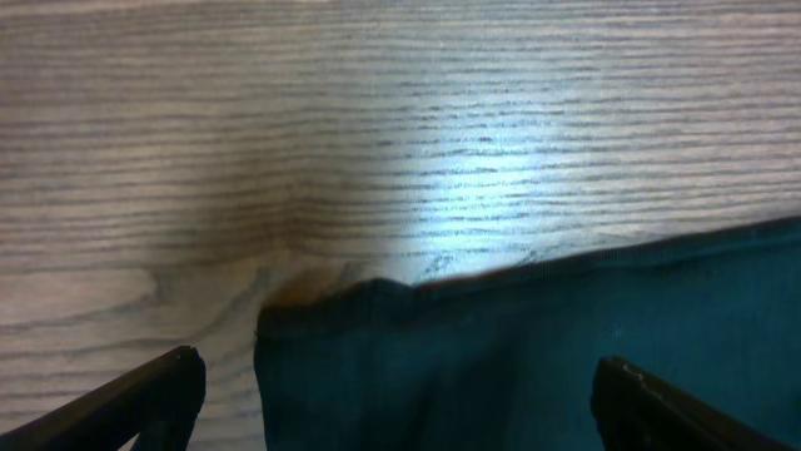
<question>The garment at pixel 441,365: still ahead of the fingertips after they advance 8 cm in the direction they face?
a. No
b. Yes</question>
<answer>a</answer>
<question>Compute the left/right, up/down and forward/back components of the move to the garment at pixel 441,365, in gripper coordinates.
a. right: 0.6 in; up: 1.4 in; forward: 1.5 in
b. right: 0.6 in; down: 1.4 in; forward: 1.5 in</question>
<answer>b</answer>
